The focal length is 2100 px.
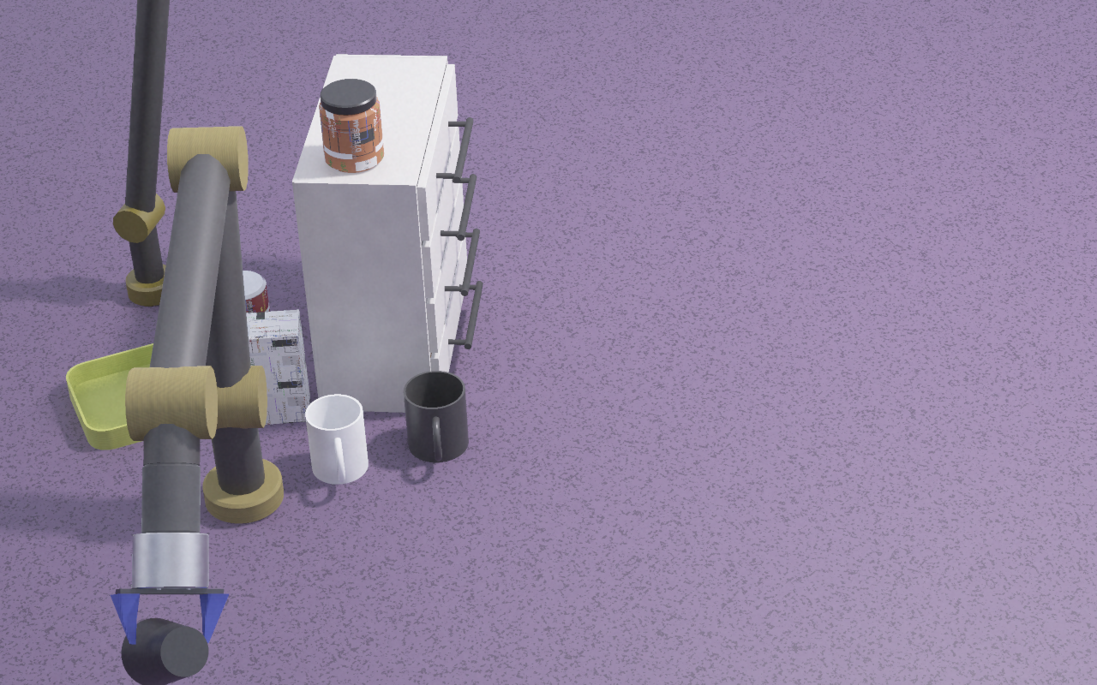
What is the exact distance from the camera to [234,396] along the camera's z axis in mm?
2752

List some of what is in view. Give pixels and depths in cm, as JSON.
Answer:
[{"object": "jar", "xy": [350, 125], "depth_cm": 278.1}]

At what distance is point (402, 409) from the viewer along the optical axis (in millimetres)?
3040

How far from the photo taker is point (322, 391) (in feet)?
9.95

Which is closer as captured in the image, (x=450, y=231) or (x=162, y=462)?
(x=162, y=462)

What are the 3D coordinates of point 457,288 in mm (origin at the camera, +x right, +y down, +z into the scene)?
(-131, -77, 3026)

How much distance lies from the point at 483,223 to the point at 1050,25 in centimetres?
120.3

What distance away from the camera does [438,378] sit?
2966mm

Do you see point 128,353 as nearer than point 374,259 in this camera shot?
No

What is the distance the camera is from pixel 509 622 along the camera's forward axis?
2695 millimetres

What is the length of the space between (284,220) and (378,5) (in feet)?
2.44

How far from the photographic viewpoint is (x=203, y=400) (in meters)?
2.34

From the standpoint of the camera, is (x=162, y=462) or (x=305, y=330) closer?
(x=162, y=462)

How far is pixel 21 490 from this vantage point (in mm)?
2930

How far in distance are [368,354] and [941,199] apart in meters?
1.04

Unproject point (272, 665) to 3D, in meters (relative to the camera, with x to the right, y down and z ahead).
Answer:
(-0.347, 0.407, 2.646)

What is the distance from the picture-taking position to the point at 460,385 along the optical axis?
2.95 metres

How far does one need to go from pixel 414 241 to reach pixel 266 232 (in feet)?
2.07
